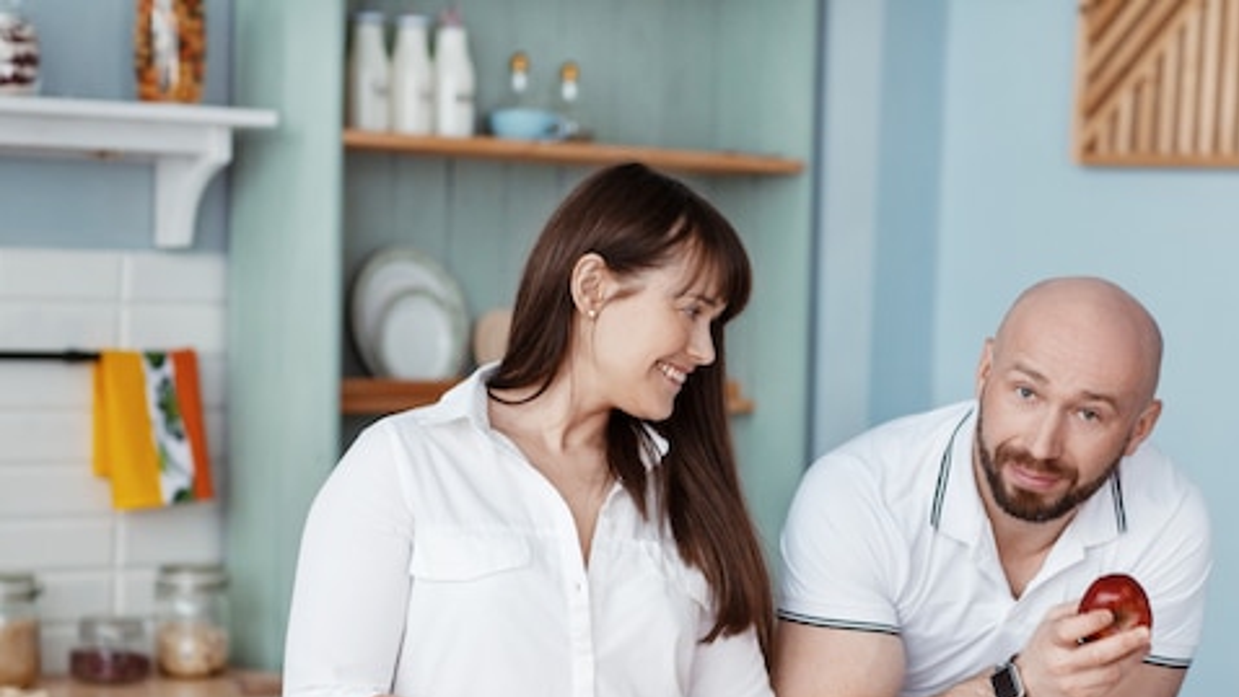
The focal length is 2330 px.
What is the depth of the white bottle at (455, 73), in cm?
412.1
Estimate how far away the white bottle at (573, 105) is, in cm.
437.5
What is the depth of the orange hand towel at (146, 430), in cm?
387.7
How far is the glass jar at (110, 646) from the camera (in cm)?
380.5
